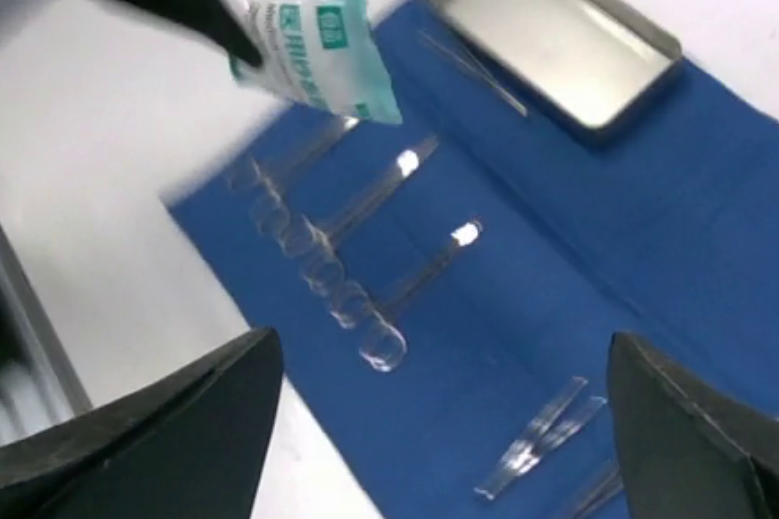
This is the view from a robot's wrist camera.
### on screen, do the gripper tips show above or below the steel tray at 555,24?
below

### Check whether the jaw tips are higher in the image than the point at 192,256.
no

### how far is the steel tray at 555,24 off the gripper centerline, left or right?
right 6.9 centimeters

